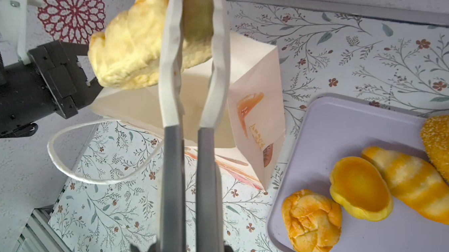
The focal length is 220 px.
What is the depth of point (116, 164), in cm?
57.1
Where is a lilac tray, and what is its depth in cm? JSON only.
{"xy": [404, 246], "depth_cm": 32.3}
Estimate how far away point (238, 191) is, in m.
0.436
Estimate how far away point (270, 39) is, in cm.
50.2
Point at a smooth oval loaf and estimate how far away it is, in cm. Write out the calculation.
Location: (415, 182)
Edge pixels: (403, 201), (429, 163)
Size in pixels = sqrt((429 - 403)^2 + (201 - 163)^2) = 46 px
Physical size ≈ 6.1 cm
Distance from the camera = focal length * physical size / size in pixels = 220 * 6.1 / 46 = 29.2 cm
